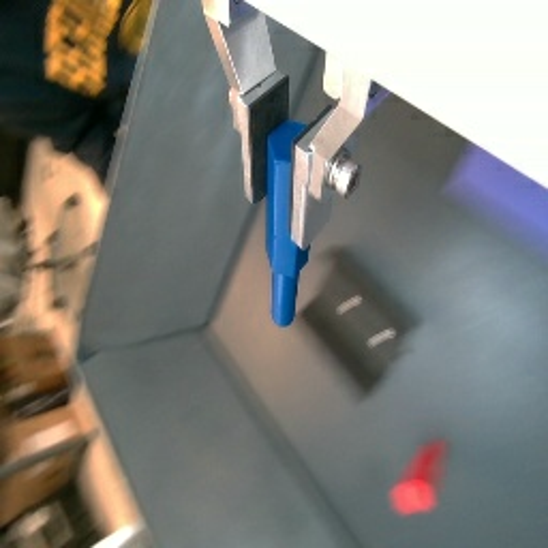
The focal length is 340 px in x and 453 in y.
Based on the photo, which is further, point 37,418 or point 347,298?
point 37,418

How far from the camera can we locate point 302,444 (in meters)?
0.487

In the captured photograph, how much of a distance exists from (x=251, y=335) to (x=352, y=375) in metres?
0.190

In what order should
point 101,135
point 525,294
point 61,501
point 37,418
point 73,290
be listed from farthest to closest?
point 61,501, point 37,418, point 73,290, point 101,135, point 525,294

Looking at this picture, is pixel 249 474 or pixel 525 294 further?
pixel 249 474

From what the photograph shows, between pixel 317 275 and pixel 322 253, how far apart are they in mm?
23

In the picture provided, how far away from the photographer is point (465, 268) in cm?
36.1

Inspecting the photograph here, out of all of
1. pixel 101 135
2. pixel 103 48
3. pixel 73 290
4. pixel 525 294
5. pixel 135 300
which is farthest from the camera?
pixel 73 290

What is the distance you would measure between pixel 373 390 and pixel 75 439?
2237 mm

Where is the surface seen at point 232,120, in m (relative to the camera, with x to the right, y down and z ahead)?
(-0.052, -0.165, 0.481)

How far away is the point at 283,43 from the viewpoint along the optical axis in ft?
1.481

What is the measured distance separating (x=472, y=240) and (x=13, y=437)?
2534 mm

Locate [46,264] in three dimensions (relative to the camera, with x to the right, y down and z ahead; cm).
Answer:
(-135.3, -4.2, 201.7)

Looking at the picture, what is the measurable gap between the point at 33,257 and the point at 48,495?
1.250 meters

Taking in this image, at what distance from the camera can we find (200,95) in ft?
1.540

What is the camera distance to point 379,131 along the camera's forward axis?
413 mm

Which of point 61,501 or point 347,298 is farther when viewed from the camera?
point 61,501

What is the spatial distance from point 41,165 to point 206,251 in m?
2.021

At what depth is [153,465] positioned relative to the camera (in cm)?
50.2

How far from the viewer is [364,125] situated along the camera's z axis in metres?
0.423

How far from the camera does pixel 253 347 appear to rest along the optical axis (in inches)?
21.20

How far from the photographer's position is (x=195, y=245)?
540 mm

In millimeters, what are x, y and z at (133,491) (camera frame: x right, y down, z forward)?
(-198, 242, 490)
